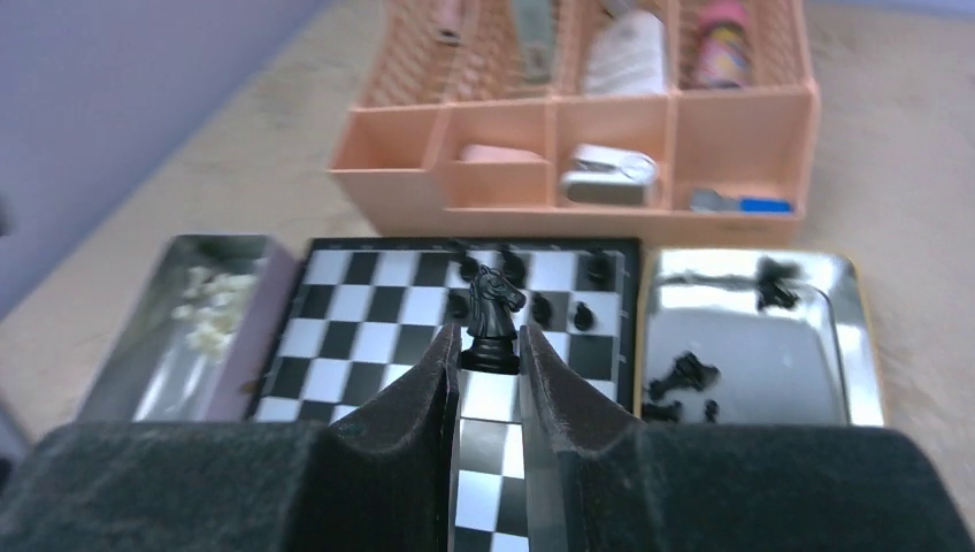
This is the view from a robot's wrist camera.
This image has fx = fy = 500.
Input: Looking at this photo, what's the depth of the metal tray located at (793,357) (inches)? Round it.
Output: That's 12in.
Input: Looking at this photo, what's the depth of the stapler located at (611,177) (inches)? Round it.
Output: That's 14in.
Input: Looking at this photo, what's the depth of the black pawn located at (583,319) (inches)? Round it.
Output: That's 13in.
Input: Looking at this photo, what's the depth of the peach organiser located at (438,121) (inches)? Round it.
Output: That's 15in.
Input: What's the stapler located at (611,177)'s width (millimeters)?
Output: The stapler located at (611,177): about 41mm.
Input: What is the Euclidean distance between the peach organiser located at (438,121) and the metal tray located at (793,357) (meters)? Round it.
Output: They're about 0.30m apart.
